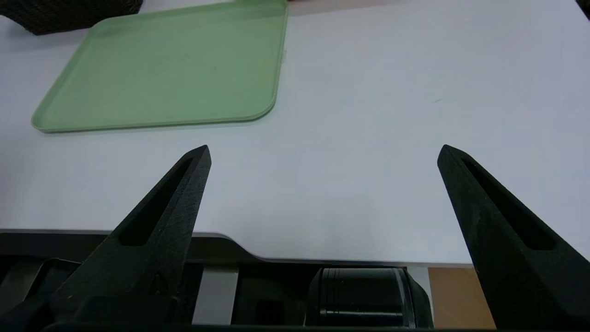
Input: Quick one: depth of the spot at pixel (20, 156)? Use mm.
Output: 426mm
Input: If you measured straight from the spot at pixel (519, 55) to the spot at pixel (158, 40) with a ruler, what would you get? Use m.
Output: 0.545m
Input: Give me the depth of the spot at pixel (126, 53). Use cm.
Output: 51.1cm
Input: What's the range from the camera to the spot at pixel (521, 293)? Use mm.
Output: 70mm
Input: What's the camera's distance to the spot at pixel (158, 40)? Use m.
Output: 0.516m
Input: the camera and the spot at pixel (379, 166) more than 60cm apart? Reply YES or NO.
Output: NO
